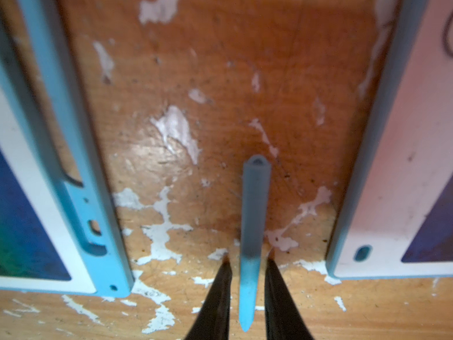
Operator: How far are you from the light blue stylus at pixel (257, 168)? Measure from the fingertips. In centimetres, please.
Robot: Something like 6.0 cm.
